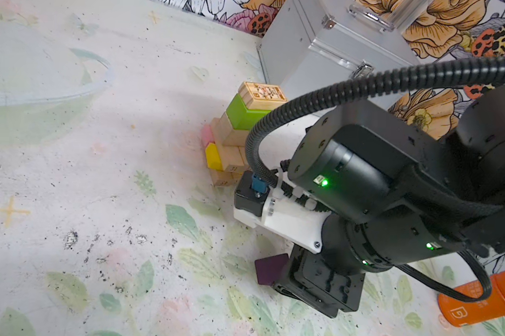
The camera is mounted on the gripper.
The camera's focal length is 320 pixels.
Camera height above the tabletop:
31.0 centimeters.
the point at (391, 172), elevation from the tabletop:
21.8 centimeters.
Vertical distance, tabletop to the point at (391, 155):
22.7 centimeters.
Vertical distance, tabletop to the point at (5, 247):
0.0 centimeters.
